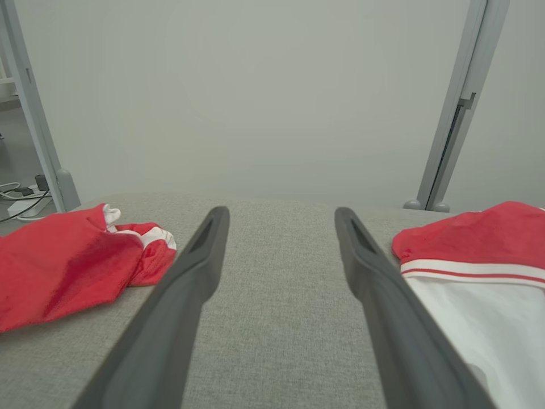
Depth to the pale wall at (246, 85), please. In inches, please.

24 in

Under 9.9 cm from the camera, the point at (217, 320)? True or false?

false

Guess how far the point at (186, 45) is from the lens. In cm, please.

59 cm

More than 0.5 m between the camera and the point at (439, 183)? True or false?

true

